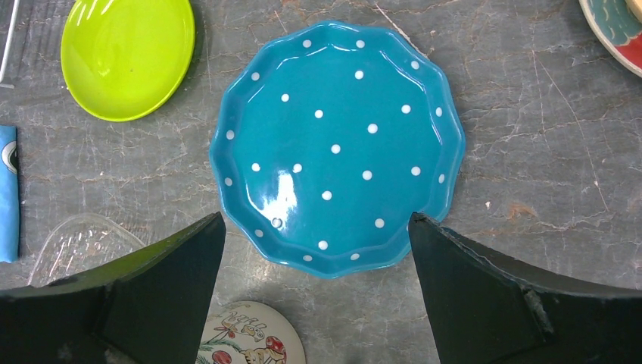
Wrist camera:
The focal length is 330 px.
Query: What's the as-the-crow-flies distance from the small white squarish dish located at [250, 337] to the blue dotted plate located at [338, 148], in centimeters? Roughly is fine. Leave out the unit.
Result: 15
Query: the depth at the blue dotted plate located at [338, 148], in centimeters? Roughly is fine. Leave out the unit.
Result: 26
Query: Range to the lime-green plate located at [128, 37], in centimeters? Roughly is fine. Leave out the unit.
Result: 32
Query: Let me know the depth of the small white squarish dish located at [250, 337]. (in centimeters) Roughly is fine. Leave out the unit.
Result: 22
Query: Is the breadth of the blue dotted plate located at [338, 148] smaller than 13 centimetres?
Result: No
